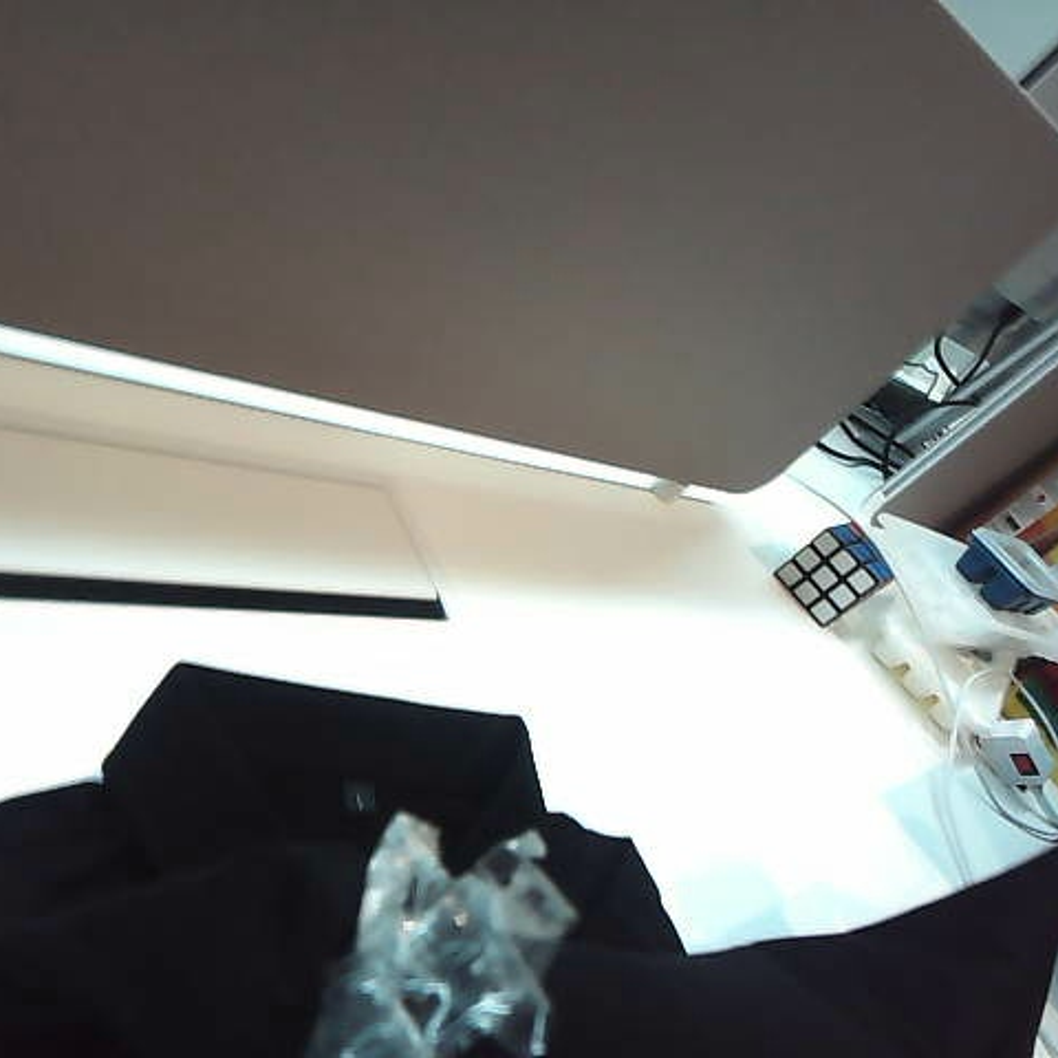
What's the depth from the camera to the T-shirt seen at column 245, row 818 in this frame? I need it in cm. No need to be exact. Approx. 35cm
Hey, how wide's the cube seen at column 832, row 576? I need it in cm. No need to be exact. Approx. 7cm
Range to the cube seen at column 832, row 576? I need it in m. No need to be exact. Approx. 0.81m
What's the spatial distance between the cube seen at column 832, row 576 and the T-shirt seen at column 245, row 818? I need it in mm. Approx. 613mm
